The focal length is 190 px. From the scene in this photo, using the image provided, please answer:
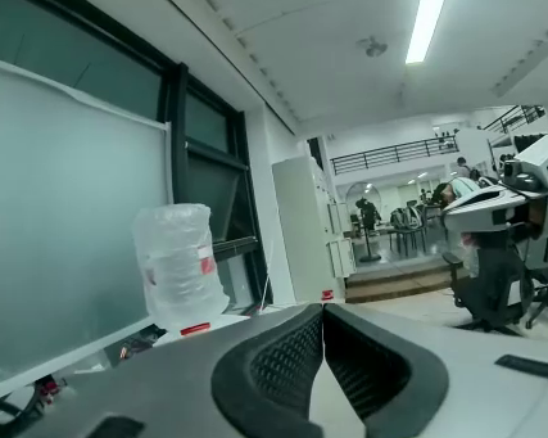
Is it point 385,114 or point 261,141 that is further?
point 385,114

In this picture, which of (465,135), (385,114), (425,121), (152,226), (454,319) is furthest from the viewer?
(425,121)

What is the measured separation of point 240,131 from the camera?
210.9 centimetres

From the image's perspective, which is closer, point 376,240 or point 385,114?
point 385,114

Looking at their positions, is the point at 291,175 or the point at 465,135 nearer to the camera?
the point at 291,175

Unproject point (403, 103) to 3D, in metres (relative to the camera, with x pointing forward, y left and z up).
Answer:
(2.232, -1.885, 1.784)

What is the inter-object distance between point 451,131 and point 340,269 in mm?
6798

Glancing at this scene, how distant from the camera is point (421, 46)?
3.214 ft

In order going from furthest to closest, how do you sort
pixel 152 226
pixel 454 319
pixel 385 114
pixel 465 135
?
pixel 465 135 > pixel 385 114 > pixel 454 319 > pixel 152 226

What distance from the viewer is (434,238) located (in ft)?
8.268

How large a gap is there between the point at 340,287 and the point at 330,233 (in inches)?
28.56

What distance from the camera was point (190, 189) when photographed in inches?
58.94

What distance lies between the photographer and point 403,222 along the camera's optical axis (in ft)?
9.506

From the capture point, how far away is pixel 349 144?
637.5 centimetres

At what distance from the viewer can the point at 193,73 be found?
142.3 cm

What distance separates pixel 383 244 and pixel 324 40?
10.753 ft

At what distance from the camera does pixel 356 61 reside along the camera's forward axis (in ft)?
5.418

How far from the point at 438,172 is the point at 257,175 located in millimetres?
5927

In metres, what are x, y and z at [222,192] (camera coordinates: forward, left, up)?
(1.882, 0.497, 0.256)

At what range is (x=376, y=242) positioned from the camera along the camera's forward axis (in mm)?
3278

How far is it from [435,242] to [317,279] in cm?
234.8

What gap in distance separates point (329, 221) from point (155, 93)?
204.7 cm

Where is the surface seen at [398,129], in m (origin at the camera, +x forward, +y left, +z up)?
(5.596, -4.326, 3.275)
